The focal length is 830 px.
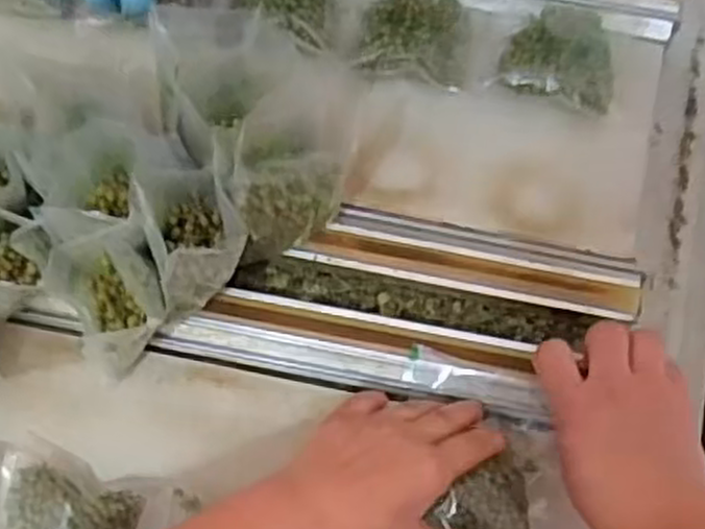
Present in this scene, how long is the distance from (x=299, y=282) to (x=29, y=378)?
189mm

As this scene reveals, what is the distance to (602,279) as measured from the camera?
1.782 ft

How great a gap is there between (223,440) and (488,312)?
192mm

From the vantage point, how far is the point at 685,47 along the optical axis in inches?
25.06

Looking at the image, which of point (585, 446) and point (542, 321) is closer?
point (585, 446)

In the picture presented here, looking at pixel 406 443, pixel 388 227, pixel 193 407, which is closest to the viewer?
pixel 406 443

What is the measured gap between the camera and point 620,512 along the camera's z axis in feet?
1.38

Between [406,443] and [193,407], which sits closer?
[406,443]

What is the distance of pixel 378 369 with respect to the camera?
0.52 meters

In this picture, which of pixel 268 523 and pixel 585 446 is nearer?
pixel 268 523

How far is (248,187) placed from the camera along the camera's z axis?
47.4cm

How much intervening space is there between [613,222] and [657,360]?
0.12 metres

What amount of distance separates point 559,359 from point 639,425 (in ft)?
0.20

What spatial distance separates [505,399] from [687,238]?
0.577 feet

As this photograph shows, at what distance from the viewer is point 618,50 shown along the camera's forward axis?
596 mm

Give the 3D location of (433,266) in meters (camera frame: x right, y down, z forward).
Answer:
(0.052, 0.004, 0.557)

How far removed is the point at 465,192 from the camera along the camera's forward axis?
577 mm

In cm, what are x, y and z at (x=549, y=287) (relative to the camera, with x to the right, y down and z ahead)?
(12.6, 1.8, 55.1)

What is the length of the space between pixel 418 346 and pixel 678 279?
188mm

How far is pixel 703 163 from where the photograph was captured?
599 millimetres

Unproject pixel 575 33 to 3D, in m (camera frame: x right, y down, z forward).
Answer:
(0.145, -0.147, 0.584)

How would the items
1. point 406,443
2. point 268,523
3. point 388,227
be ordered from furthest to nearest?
point 388,227 → point 406,443 → point 268,523

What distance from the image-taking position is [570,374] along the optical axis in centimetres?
46.9
